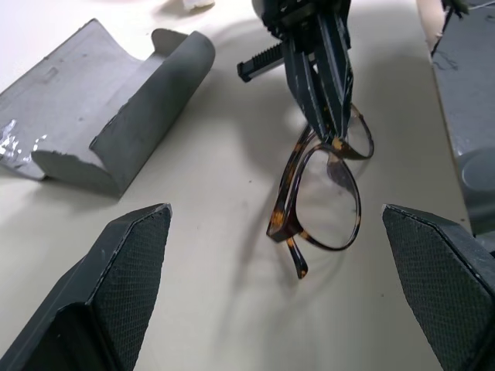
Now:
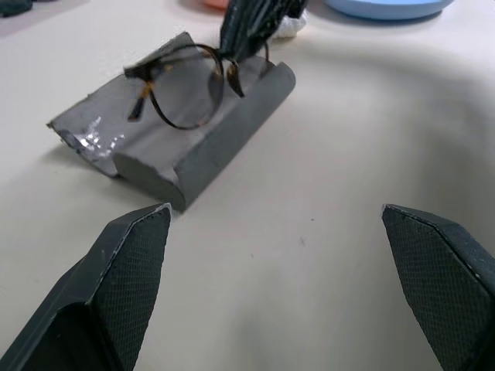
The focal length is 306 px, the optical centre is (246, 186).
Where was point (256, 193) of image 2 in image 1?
[190, 165]
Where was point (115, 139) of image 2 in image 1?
[37, 141]
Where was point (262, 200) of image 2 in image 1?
[197, 171]
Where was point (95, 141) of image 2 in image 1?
[14, 146]
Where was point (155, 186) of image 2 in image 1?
[85, 179]
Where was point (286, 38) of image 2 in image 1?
[201, 6]
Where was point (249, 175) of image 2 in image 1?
[181, 149]
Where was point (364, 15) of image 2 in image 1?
out of view
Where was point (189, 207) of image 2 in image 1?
[126, 192]
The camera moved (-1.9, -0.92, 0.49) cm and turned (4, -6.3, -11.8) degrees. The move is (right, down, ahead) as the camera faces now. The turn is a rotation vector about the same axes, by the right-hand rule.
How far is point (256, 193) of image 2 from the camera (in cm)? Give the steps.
In image 1: (190, 165)
Lens distortion: small
Without the rotation = (190, 165) rotated by (-4, 6.3, 11.8) degrees = (227, 179)
Shift in x = 227 - 256 = -29 px
Pixels from centre = 227 - 246 = -19 px
Depth = (focal length · move right - pixels from centre · move ahead) / shift = (306 · (-1.9) - (-19) · 0.49) / (-29) = (-581.4 - (-9.31)) / (-29) = -572.09 / (-29) = 19.7 cm
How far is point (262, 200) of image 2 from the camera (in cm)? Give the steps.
In image 1: (197, 171)
Lens distortion: small
Without the rotation = (197, 171) rotated by (-4, 6.3, 11.8) degrees = (233, 186)
Shift in x = 233 - 262 = -29 px
Pixels from centre = 233 - 246 = -13 px
Depth = (focal length · move right - pixels from centre · move ahead) / shift = (306 · (-1.9) - (-13) · 0.49) / (-29) = (-581.4 - (-6.37)) / (-29) = -575.03 / (-29) = 19.8 cm
